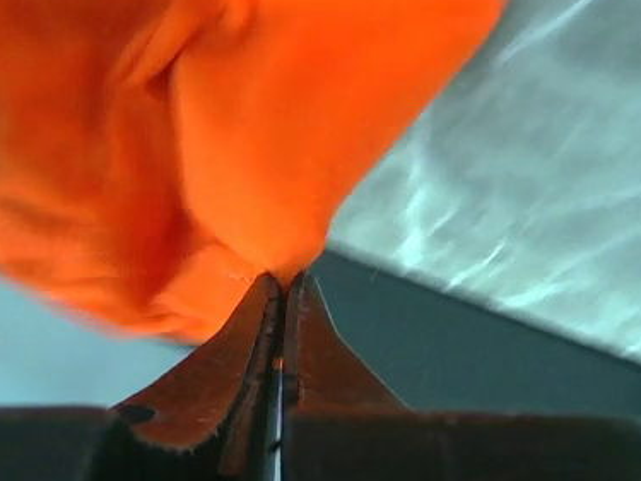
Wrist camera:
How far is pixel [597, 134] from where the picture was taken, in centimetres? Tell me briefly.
The distance between the lens and pixel [597, 134] is 20.4 cm.
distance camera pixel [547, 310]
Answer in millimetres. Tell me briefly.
Pixel [547, 310] appears at a camera distance of 268 mm.
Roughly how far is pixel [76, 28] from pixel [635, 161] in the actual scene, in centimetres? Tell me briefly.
The distance from pixel [76, 28] to pixel [635, 161] is 17.7 cm.
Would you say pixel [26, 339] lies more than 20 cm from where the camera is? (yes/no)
Yes
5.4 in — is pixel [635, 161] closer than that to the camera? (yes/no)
No
